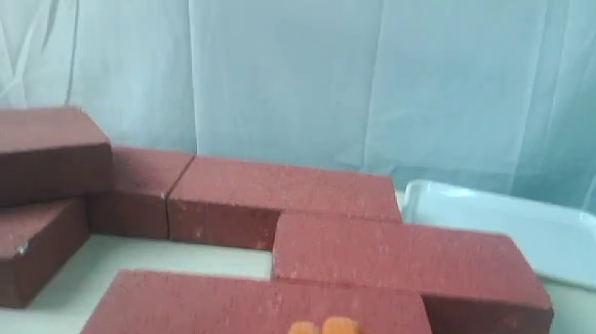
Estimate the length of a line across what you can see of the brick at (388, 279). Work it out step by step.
Physical span ~ 23.0 cm
Opposite edges: (273, 267), (548, 298)
Span in the image = sqrt((548 - 273)**2 + (298 - 267)**2) = 277 px
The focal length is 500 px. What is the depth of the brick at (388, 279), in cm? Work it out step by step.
Distance = focal length * physical span / span in the image = 500 * 23.0 / 277 = 41.5 cm
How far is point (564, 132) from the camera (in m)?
0.68
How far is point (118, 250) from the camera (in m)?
0.50
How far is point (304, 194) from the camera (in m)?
0.54
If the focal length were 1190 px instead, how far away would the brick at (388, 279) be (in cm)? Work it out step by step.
Distance = focal length * physical span / span in the image = 1190 * 23.0 / 277 = 98.8 cm
